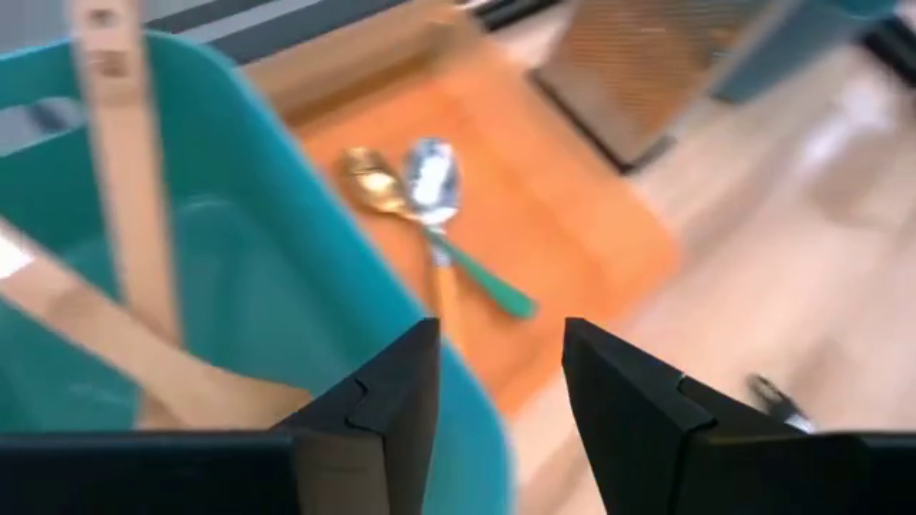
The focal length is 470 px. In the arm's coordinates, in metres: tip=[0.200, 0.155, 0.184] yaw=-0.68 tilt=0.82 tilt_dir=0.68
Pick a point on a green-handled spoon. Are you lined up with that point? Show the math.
Green-handled spoon: pixel (488, 281)
Going straight down, the gripper lands at: (412, 429)
Offset right in the picture ≈ 0.047 m
Offset up in the picture ≈ 0.096 m
Picture right, in the arm's axes = (cos(yaw), sin(yaw)) = (cos(-0.68), sin(-0.68)) = (0.778, -0.629)
Picture up, in the arm's axes = (-sin(yaw), cos(yaw)) = (0.629, 0.778)
Move = offset right × picture right + offset up × picture up = 0.047 × (0.778, -0.629) + 0.096 × (0.629, 0.778) = (0.097, 0.045) m
Goal = tip + move = (0.200, 0.155) + (0.097, 0.045) = (0.297, 0.200) m
Distance to move = √(0.097² + 0.045²) = 0.107 m
Lined up (within 0.02 m)? 0.107 ≥ 0.02, so no
